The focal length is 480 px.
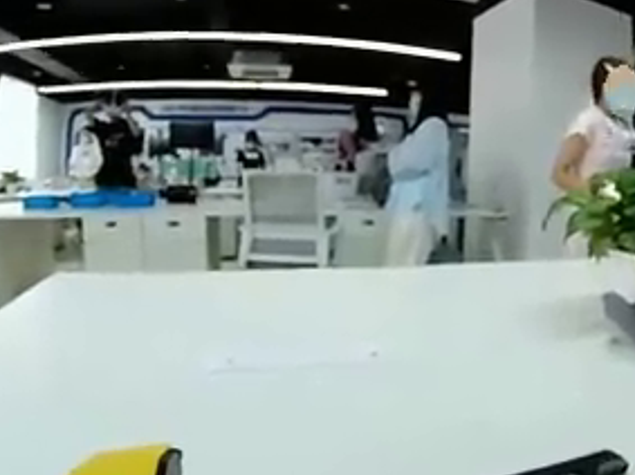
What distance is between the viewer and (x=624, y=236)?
2.273ft

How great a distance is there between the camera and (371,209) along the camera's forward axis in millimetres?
2907

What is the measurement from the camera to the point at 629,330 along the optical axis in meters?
0.59

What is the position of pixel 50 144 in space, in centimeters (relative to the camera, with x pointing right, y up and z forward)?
(-301.7, 95.8, 459.2)

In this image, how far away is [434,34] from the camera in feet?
14.76

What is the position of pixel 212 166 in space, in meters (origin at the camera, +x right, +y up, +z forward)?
(-1.101, 0.704, 4.767)

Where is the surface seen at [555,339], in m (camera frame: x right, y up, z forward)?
(0.375, -0.170, 0.680)

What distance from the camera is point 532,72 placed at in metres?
2.86

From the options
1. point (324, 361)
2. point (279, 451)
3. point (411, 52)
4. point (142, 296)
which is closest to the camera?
point (279, 451)

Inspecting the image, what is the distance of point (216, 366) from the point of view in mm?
631

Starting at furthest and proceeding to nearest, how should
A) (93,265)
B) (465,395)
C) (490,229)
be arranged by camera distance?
1. (490,229)
2. (93,265)
3. (465,395)

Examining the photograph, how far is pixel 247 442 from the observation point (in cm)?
44.4

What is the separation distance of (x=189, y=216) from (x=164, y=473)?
2698 mm

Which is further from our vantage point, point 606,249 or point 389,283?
point 389,283

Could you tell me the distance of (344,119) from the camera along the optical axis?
15.048 ft

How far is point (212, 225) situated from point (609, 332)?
242.3cm

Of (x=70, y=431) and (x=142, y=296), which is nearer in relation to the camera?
(x=70, y=431)

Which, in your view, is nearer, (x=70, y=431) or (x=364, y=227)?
(x=70, y=431)

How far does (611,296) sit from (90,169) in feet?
12.48

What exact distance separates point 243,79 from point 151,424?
4.76 m

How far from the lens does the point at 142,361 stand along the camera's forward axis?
63.2cm

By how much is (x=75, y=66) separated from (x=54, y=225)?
302.5 centimetres

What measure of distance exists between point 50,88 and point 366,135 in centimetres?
362.8
